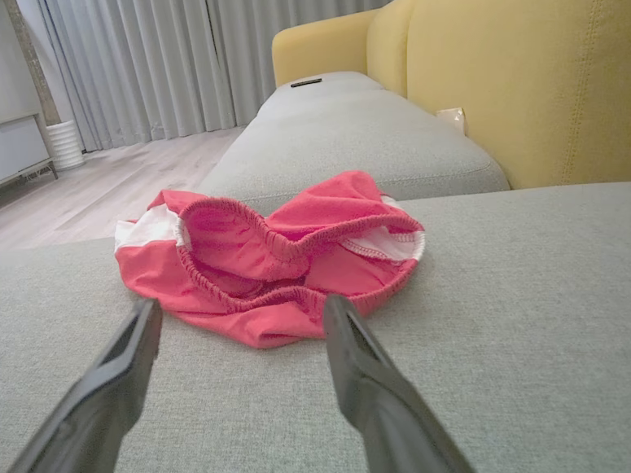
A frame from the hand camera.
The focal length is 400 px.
Q: Quick one: the spot at column 231, row 327 nearer the lens than the spot at column 433, row 160? (Y/N)
A: Y
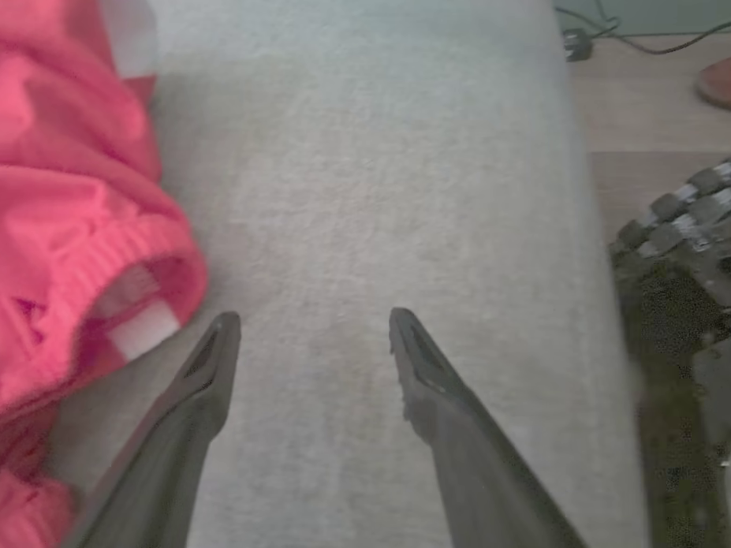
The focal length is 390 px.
Q: Quick one: the spot at column 615, row 349 nearer the lens than the spot at column 457, row 188? (Y/N)
A: Y
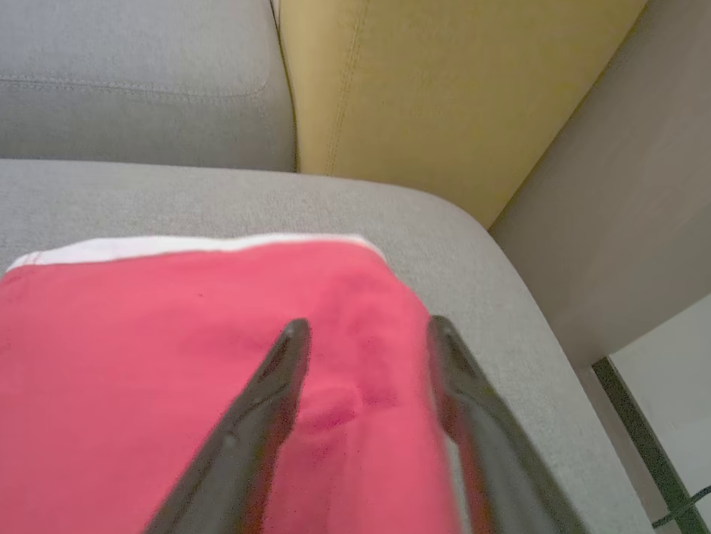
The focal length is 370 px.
Q: Quick one: the spot at column 65, row 42 nearer the lens than the spot at column 31, row 406? (Y/N)
A: N
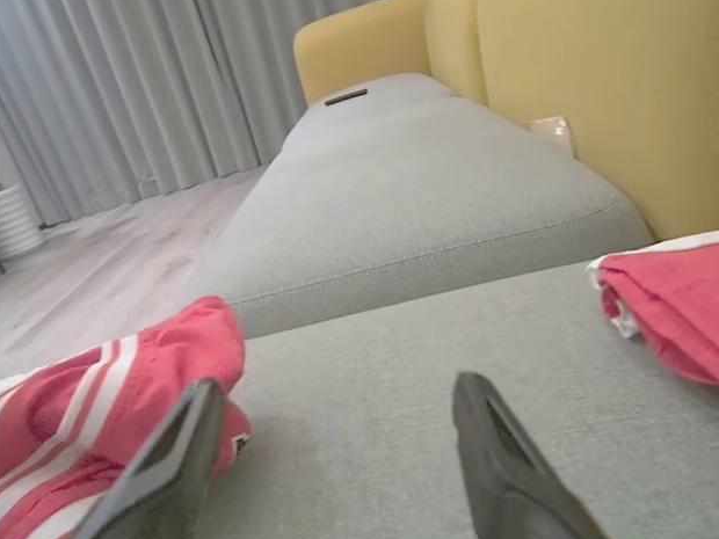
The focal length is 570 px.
Q: Quick one: the spot at column 469, row 56 nearer the lens than the spot at column 161, row 12? (Y/N)
A: Y
